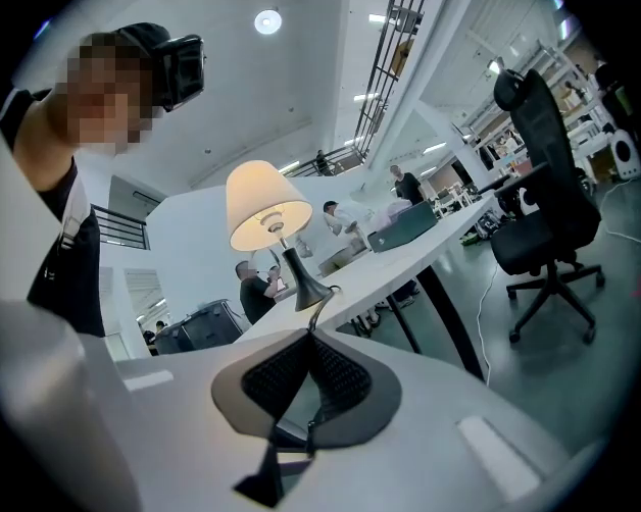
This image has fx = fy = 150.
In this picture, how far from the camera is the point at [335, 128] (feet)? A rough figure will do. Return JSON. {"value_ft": 15}
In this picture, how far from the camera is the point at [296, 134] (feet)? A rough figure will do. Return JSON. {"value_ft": 17}
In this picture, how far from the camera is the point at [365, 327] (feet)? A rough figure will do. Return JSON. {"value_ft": 5}
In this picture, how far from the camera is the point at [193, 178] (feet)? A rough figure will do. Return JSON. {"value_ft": 15}
